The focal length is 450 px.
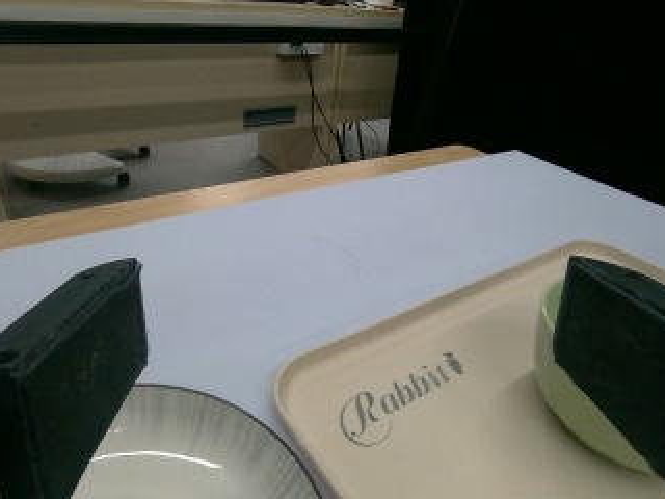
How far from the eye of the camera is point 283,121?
1.568 m

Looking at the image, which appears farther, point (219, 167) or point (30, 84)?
point (219, 167)

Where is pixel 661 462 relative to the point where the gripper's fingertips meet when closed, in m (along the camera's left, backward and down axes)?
(-0.049, 0.039, 0.027)

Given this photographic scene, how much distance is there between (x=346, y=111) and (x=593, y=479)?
1587 millimetres

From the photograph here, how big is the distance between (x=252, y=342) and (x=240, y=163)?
1.818 metres

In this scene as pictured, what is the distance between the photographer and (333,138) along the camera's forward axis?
172.3 centimetres

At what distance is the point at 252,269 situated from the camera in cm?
36.8

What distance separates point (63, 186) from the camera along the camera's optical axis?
5.326 ft

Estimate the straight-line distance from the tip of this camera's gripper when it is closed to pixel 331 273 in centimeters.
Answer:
26.3

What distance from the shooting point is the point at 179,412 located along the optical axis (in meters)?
0.213

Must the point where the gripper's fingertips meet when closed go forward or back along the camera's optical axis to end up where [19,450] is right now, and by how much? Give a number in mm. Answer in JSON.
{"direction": "back", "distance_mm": 57}

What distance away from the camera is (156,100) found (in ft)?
4.203

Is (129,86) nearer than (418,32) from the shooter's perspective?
Yes

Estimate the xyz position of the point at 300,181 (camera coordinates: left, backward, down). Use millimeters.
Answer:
(41, -562, -85)

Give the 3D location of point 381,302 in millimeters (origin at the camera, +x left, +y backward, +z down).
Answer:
(-37, -350, 41)

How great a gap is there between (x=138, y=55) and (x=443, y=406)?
1.264 metres

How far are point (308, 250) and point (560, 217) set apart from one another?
0.308 metres

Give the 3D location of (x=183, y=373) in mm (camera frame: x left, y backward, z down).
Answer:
(90, -264, 74)

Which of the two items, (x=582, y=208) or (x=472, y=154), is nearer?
(x=582, y=208)

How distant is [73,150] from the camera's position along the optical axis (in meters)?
1.219

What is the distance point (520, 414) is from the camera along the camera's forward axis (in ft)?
0.884

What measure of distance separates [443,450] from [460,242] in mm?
247

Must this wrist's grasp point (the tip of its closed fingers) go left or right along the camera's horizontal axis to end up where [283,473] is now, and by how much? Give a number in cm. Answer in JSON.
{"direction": "left", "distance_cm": 2.4}

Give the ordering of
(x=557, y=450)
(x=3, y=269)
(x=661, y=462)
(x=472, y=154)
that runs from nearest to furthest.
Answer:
(x=661, y=462)
(x=557, y=450)
(x=3, y=269)
(x=472, y=154)

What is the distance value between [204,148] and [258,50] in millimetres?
861

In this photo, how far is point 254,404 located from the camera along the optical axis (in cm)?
25.2

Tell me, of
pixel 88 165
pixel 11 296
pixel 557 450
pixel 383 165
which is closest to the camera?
pixel 557 450
